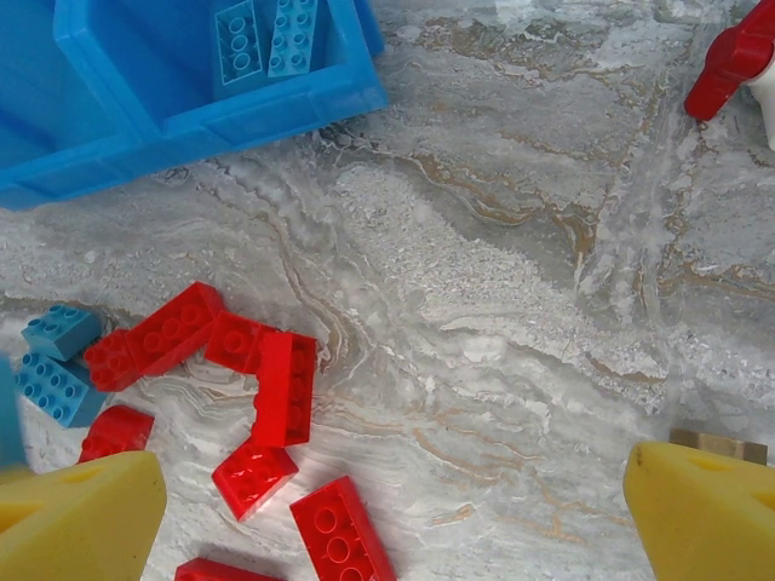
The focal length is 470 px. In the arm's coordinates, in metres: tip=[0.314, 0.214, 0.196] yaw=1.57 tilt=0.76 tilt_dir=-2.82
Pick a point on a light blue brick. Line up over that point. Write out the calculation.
Light blue brick: at (299, 41)
Spot straight below the gripper: (488, 436)
Offset right in the picture: about -0.104 m
Offset up in the picture: about 0.260 m
Picture right, in the arm's axes = (cos(yaw), sin(yaw)) = (cos(1.57), sin(1.57)) = (0.001, 1.000)
Picture up, in the arm's axes = (-sin(yaw), cos(yaw)) = (-1.000, 0.001)
Move = offset right * picture right + offset up * picture up = -0.104 * (0.001, 1.000) + 0.260 * (-1.000, 0.001) = (-0.260, -0.104) m
New position = tip + move = (0.314, 0.214) + (-0.260, -0.104) = (0.054, 0.110) m
Length of the move = sqrt((-0.260)^2 + (-0.104)^2) = 0.280 m
Already lined up (within 0.02 m)? 0.280 >= 0.02, so no
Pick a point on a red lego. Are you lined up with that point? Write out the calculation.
Red lego: at (343, 544)
Spot straight below the gripper: (488, 436)
Offset right in the picture: about -0.078 m
Offset up in the picture: about -0.054 m
Picture right, in the arm's axes = (cos(yaw), sin(yaw)) = (cos(1.57), sin(1.57)) = (0.001, 1.000)
Picture up, in the arm's axes = (-sin(yaw), cos(yaw)) = (-1.000, 0.001)
Move = offset right * picture right + offset up * picture up = -0.078 * (0.001, 1.000) + (-0.054) * (-1.000, 0.001) = (0.054, -0.078) m
New position = tip + move = (0.314, 0.214) + (0.054, -0.078) = (0.368, 0.136) m
Length of the move = sqrt(0.054^2 + (-0.078)^2) = 0.095 m
Lined up (within 0.02 m)? 0.095 >= 0.02, so no
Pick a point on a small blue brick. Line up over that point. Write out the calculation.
Small blue brick: at (57, 335)
Spot straight below the gripper: (488, 436)
Offset right in the picture: about -0.277 m
Offset up in the picture: about 0.068 m
Picture right, in the arm's axes = (cos(yaw), sin(yaw)) = (cos(1.57), sin(1.57)) = (0.001, 1.000)
Picture up, in the arm's axes = (-sin(yaw), cos(yaw)) = (-1.000, 0.001)
Move = offset right * picture right + offset up * picture up = -0.277 * (0.001, 1.000) + 0.068 * (-1.000, 0.001) = (-0.068, -0.277) m
New position = tip + move = (0.314, 0.214) + (-0.068, -0.277) = (0.246, -0.063) m
Length of the move = sqrt((-0.068)^2 + (-0.277)^2) = 0.285 m
Already lined up (within 0.02 m)? 0.285 >= 0.02, so no
